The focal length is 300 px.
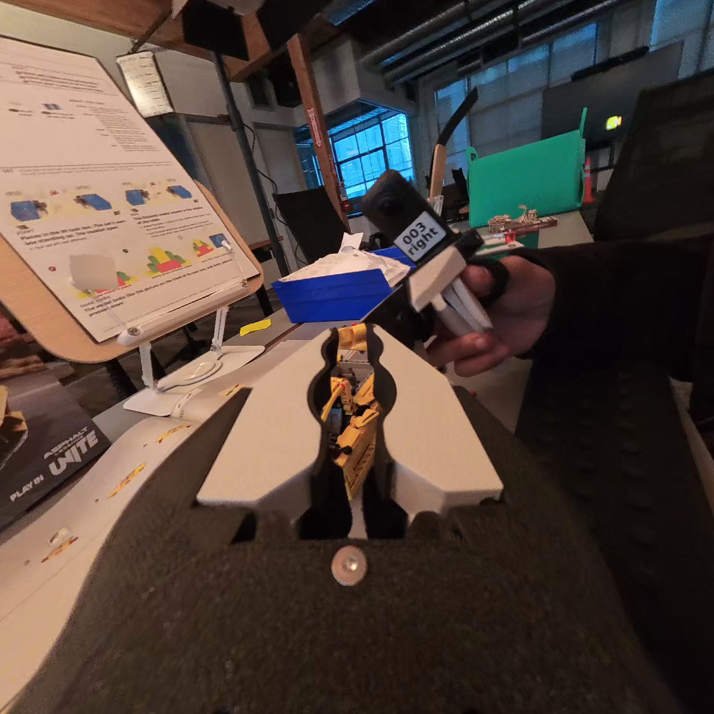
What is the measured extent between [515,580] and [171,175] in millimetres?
673

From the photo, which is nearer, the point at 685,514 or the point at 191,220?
the point at 685,514

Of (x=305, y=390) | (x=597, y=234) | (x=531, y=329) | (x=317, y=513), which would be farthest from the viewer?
(x=597, y=234)

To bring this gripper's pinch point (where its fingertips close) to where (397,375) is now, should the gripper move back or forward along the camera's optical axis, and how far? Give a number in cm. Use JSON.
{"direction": "back", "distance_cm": 5.2}

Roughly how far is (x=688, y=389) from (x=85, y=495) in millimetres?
596

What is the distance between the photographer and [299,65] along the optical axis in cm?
367.5

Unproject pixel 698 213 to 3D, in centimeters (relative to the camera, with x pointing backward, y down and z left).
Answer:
(-81.7, -39.2, -93.1)

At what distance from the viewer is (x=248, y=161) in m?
0.763

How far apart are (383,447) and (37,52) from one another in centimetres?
76.7

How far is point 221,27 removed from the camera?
0.650m

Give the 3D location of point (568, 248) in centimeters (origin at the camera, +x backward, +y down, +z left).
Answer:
(-28.9, -10.5, -20.4)

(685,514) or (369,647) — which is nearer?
(369,647)

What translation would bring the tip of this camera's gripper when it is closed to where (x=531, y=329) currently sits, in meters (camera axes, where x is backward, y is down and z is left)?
(-0.126, -0.011, -0.162)

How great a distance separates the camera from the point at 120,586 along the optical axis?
50mm

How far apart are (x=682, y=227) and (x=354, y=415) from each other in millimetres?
1099

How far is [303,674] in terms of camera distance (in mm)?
39

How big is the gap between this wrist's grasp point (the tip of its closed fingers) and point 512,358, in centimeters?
29.1

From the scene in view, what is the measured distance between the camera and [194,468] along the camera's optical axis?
0.070 meters

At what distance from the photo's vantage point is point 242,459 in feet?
0.235

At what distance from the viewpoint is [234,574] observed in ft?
0.159

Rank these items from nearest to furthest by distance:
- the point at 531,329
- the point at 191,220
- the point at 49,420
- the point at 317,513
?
1. the point at 317,513
2. the point at 531,329
3. the point at 49,420
4. the point at 191,220

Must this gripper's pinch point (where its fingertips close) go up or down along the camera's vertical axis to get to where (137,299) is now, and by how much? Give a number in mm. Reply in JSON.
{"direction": "up", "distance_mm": 65}

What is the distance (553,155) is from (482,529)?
144.5 centimetres

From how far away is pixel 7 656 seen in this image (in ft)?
0.651

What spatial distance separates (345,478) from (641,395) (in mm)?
239

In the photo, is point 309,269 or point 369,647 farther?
point 309,269

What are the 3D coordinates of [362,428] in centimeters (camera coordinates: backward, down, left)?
(-26.4, 6.4, -0.4)
